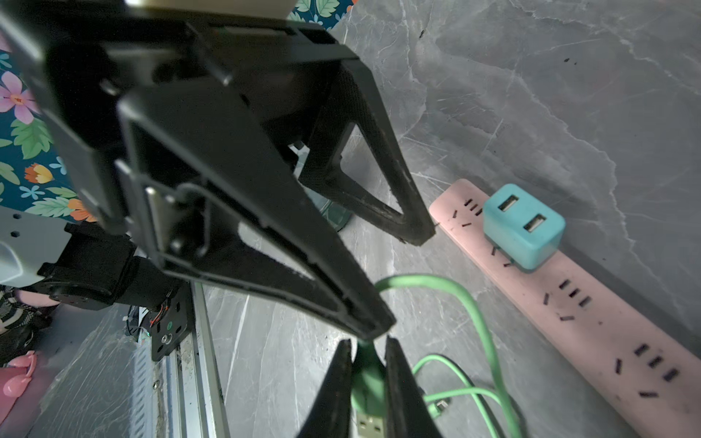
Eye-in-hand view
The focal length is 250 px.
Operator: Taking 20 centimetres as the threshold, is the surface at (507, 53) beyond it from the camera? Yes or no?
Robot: Yes
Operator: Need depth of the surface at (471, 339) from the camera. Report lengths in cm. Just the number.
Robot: 19.2
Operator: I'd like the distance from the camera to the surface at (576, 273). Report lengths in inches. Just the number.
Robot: 6.2
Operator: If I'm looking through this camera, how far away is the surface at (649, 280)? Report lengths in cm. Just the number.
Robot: 16.0
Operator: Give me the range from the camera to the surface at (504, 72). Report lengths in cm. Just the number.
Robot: 28.7
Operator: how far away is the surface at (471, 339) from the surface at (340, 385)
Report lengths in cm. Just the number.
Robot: 15.6
